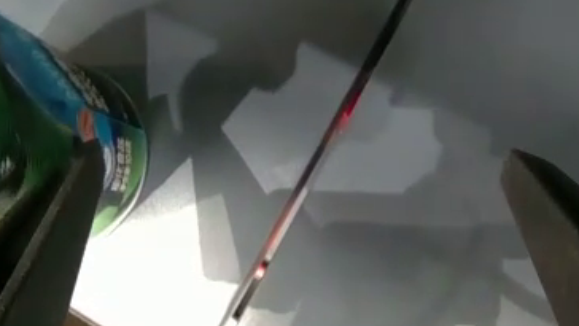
[request] distance from camera to the point at (83, 178) (millimeters)? Reply in plain English.
[reply] Estimated at 110mm.
[request] How far into the scene is the point at (59, 150), counting from the camera (millimeters)? Reply in plain English.
[reply] Estimated at 119mm.
[request] Give me the depth of the point at (371, 185). In millimeters, please. Reply in plain English.
[reply] It's 186mm away.
